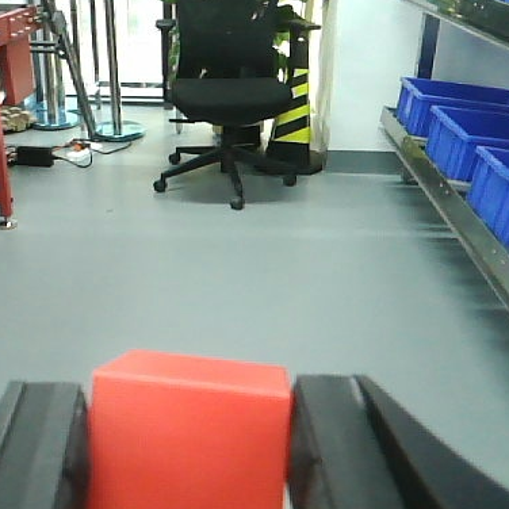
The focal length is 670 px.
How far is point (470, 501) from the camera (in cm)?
7.6
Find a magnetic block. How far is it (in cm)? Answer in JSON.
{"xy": [187, 431], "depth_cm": 10.3}
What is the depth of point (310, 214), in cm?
272.1
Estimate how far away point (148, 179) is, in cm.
310.0
